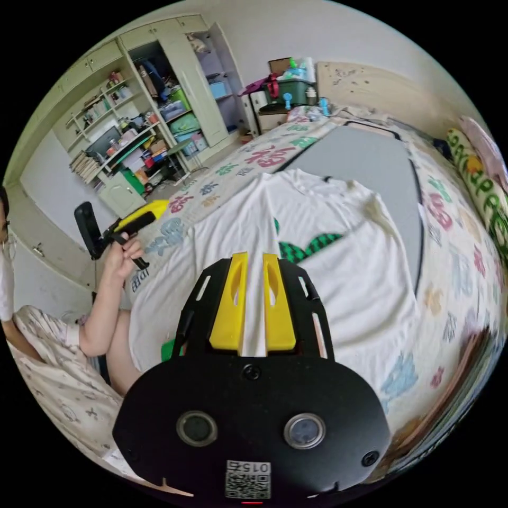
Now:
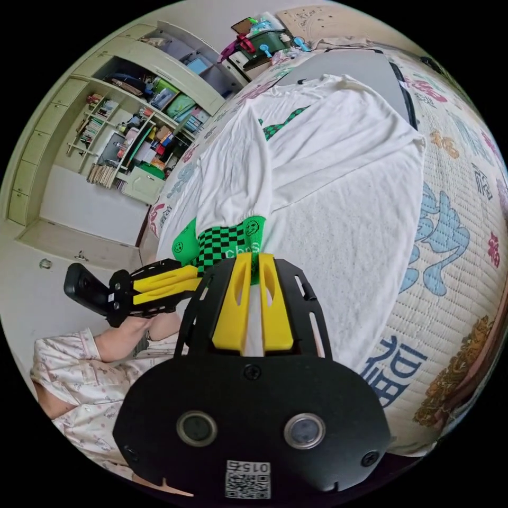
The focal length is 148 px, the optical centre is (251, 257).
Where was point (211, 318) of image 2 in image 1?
on the gripper
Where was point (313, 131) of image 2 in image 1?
[333, 289]
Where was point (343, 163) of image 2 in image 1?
[348, 341]
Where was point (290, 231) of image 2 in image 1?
hidden
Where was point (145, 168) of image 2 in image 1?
[128, 176]
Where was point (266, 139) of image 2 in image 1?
hidden
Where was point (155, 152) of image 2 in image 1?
[143, 163]
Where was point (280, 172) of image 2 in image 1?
hidden
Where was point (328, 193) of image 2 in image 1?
hidden
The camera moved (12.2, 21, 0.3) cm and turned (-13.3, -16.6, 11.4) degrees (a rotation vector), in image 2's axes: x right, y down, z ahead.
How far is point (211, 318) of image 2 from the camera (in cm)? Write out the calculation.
In image 1: it moves with the camera, so can't triangulate
Estimated depth ≈ 6.9 cm
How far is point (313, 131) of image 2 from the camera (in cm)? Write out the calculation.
In image 1: (333, 289)
Lens distortion: too large to triangulate
Estimated depth ≈ 21.2 cm
